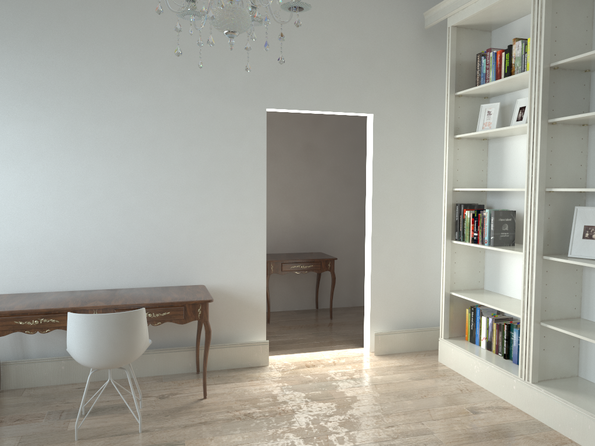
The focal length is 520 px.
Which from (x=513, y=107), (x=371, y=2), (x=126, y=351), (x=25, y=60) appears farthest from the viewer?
(x=371, y=2)

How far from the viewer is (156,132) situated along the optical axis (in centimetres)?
377

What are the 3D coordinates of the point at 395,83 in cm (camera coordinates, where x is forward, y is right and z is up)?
(429, 81, 116)

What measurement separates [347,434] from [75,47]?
310cm

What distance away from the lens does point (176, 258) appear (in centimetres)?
387

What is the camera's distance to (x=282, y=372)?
3.88 meters

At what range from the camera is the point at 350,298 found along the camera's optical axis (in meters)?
6.06

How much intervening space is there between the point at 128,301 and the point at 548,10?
10.1 ft

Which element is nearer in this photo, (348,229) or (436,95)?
(436,95)

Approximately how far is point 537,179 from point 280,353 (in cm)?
243

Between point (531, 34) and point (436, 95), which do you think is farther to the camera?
point (436, 95)

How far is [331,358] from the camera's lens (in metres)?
4.20

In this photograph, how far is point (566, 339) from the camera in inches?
128

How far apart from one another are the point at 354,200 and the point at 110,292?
3.22 metres

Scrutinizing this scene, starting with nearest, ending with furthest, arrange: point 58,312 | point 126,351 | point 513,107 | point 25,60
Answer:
1. point 126,351
2. point 58,312
3. point 25,60
4. point 513,107

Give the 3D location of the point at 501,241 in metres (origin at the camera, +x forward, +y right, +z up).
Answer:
(3.63, 1.44, -0.13)

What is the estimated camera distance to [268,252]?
18.8 feet

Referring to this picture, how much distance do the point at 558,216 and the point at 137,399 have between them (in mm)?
2911

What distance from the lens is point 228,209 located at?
396 centimetres

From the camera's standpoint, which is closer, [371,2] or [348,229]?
[371,2]

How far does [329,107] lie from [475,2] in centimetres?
129

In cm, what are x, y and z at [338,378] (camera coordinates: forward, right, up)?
(377, 30, -114)

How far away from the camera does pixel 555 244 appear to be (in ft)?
10.4
